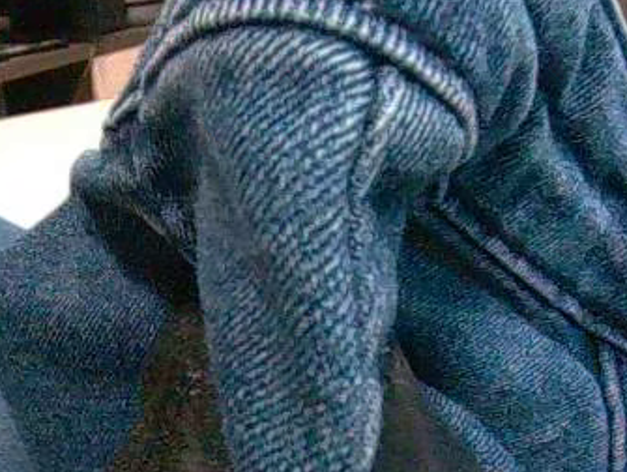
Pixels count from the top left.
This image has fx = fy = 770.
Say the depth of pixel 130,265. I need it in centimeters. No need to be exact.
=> About 10 cm
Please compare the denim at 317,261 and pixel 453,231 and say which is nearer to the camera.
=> The denim at 317,261
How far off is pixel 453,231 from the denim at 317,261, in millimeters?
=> About 52 mm
